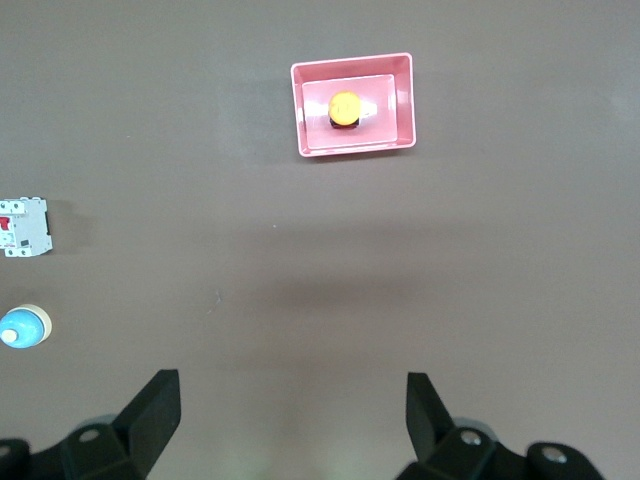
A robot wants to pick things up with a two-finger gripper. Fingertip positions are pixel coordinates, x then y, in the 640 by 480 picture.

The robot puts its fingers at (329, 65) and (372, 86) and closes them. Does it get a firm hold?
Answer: No

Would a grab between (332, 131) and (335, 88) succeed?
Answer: Yes

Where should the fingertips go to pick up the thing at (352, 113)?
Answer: [[321, 101], [365, 120]]

